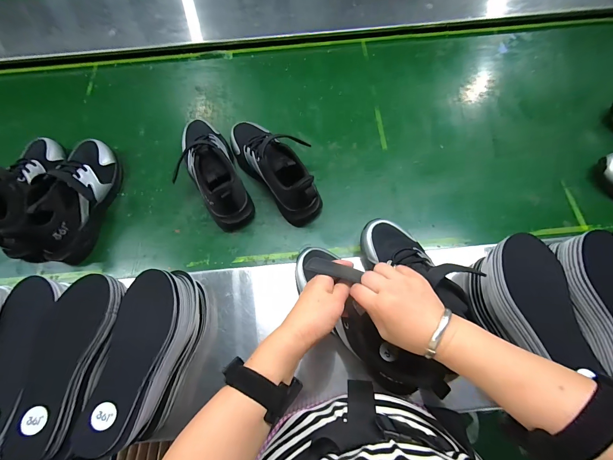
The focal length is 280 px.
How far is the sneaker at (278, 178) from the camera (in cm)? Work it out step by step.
Edge pixels: (238, 123), (318, 215)
Real size across the view: about 22.6 cm
Size in pixels = sqrt((318 - 238)^2 + (215 - 123)^2) = 122 px
Distance from the camera = focal length * real size / size in pixels = 280 * 22.6 / 122 = 51.9 cm
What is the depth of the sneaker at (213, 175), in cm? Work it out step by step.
Edge pixels: (182, 143), (254, 213)
Real size across the view: about 18.6 cm
Size in pixels = sqrt((254 - 182)^2 + (213 - 143)^2) = 100 px
Distance from the camera = focal length * real size / size in pixels = 280 * 18.6 / 100 = 52.1 cm
